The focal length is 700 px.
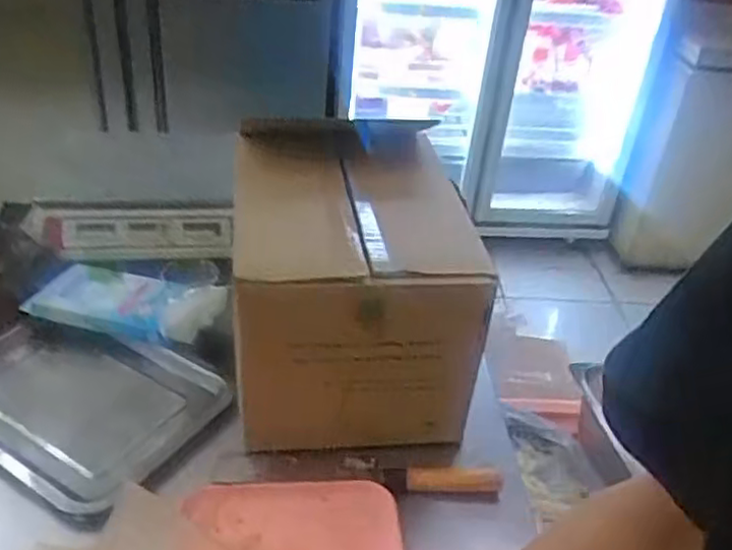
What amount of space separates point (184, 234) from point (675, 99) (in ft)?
5.224

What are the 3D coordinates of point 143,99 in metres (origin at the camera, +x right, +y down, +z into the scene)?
(-0.695, -0.550, 2.179)

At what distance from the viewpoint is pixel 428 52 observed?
6.820ft

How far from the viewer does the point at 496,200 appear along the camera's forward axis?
7.957 ft

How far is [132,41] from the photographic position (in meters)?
1.991

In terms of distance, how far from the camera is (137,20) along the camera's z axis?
1923 mm

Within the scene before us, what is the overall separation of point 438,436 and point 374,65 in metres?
1.622

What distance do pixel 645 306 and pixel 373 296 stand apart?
79.18 inches

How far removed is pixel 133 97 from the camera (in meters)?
2.171

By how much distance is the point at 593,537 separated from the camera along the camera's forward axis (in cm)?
37.7

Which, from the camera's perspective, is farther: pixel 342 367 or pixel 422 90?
pixel 422 90

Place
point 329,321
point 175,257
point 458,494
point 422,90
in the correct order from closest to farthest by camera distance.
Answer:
point 329,321 → point 458,494 → point 175,257 → point 422,90

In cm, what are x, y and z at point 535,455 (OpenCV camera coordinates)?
(29.8, 31.9, 124.0)

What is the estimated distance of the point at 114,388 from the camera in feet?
2.825

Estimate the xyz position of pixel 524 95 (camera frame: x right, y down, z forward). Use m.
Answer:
(0.463, -0.528, 2.063)

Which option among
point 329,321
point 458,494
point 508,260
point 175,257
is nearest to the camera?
point 329,321

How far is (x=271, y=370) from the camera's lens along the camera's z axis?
706mm

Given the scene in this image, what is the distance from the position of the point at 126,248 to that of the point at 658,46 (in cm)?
158.6

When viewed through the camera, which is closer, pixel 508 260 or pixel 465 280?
pixel 465 280

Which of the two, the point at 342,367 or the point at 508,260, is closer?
the point at 342,367

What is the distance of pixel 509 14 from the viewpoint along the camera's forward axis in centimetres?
178.8

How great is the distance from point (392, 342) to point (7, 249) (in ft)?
1.789

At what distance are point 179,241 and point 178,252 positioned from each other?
16 mm
